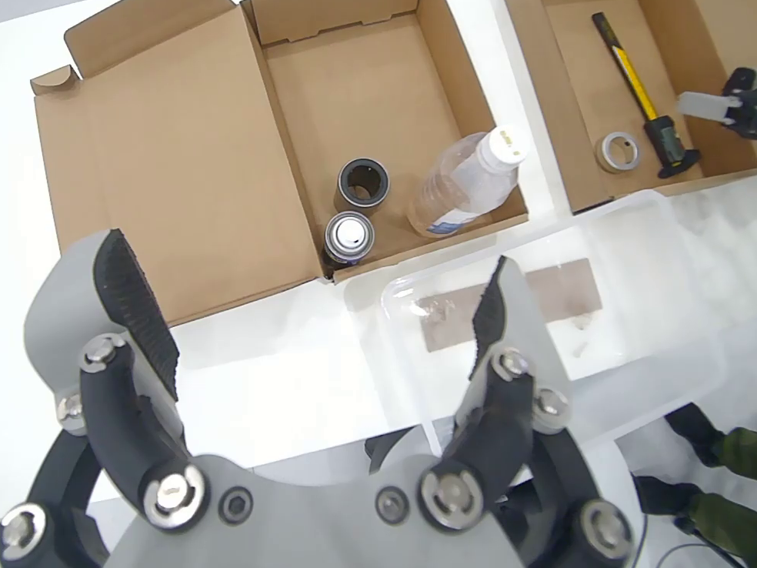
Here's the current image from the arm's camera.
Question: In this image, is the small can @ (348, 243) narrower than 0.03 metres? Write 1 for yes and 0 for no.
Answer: 0

